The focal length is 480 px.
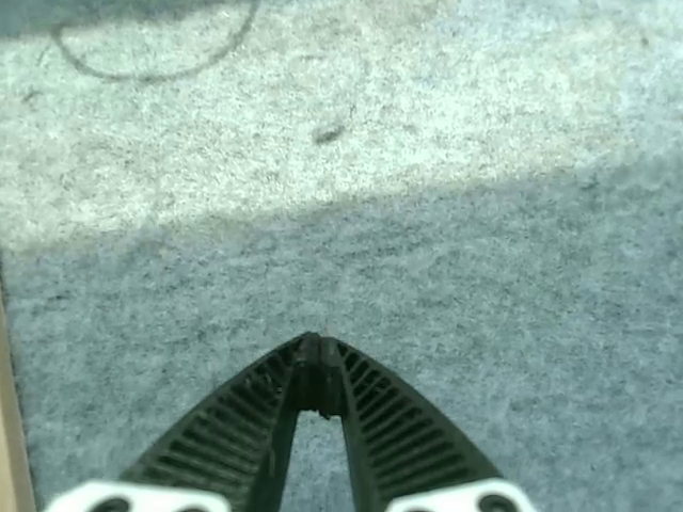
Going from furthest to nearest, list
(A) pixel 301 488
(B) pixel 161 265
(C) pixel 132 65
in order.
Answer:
(C) pixel 132 65 → (B) pixel 161 265 → (A) pixel 301 488

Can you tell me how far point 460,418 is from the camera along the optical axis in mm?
162

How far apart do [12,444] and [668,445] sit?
215 mm

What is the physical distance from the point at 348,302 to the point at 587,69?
0.140 m

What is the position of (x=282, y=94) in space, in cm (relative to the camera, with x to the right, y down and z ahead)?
(-2.9, -6.6, 19.7)

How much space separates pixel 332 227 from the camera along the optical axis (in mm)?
181

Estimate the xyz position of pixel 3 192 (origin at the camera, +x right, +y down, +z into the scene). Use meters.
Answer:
(-0.134, -0.024, 0.184)

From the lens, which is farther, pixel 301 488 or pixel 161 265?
pixel 161 265

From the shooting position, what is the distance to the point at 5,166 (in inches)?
7.38

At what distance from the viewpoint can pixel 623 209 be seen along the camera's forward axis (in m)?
0.183

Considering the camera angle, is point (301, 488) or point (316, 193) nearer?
point (301, 488)

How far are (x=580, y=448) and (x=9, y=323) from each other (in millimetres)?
201

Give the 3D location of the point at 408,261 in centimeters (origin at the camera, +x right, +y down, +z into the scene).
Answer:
(2.0, 0.2, 17.7)

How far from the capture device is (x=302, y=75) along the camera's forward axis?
0.655 feet

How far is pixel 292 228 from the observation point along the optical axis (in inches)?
7.10

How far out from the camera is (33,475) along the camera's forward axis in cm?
15.6

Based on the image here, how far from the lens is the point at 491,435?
6.32 inches

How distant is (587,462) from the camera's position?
0.158m

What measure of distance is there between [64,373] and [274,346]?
0.072 m

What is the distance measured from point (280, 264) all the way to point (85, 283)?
7.0 cm

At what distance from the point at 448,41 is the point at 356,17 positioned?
0.041 metres

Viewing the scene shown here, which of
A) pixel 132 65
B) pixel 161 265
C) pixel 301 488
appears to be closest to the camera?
pixel 301 488
